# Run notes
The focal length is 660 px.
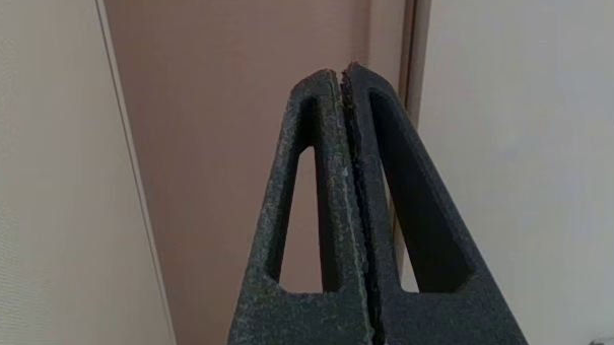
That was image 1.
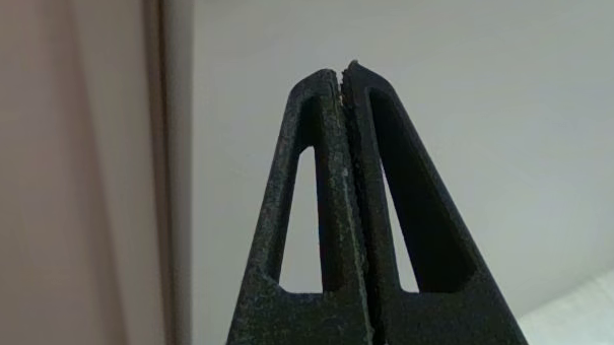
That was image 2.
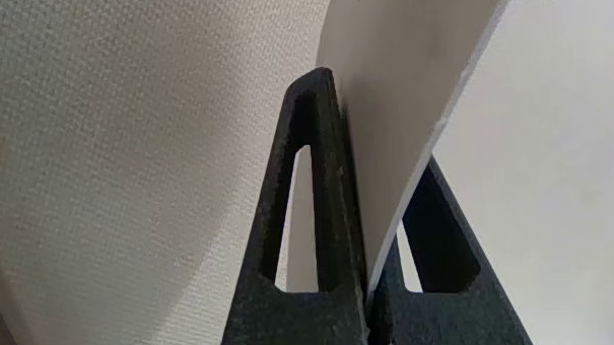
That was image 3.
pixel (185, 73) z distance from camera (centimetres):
16.9
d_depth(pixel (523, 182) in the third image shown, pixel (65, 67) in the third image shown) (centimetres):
25.6
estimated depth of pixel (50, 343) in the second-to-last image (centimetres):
54.6
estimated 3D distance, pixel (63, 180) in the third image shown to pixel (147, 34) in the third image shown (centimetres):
4.0
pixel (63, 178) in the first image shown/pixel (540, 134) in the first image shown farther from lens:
pixel (540, 134) in the first image shown
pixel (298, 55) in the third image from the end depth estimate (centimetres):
64.9
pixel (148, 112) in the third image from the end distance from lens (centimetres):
68.0
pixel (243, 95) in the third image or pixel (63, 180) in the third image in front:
pixel (63, 180) in the third image
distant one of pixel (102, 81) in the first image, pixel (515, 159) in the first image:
pixel (515, 159) in the first image
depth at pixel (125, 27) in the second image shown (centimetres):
33.6
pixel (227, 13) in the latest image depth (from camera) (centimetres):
17.1
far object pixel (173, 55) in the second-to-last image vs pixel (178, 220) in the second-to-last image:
pixel (178, 220) in the second-to-last image
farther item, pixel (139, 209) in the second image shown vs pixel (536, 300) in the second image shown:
pixel (536, 300) in the second image shown
